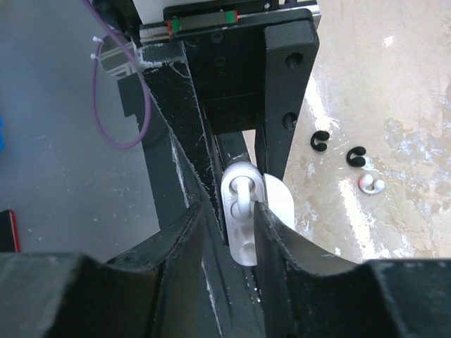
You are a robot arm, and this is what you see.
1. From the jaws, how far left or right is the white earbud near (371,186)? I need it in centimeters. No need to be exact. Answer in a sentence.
The off-center distance of the white earbud near (371,186) from the gripper centerline is 18 cm right.
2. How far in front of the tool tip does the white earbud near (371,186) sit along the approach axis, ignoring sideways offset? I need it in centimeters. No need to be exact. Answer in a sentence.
Looking down the gripper's axis, the fingertips are behind the white earbud near (371,186) by 13 cm.
